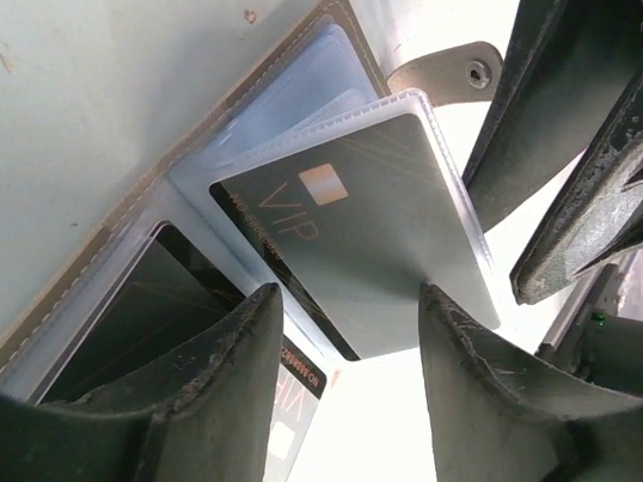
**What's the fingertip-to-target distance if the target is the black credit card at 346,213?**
About 1.2 inches.

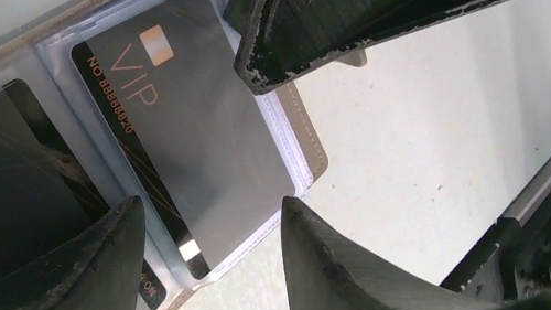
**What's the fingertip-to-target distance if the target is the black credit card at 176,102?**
About 1.4 inches.

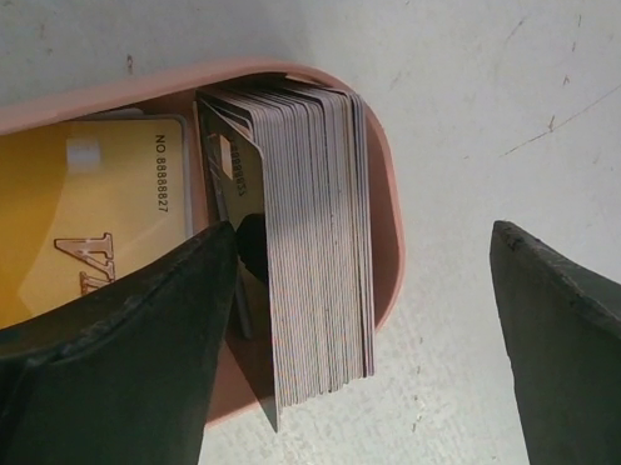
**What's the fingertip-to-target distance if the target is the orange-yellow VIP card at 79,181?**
About 3.3 inches.

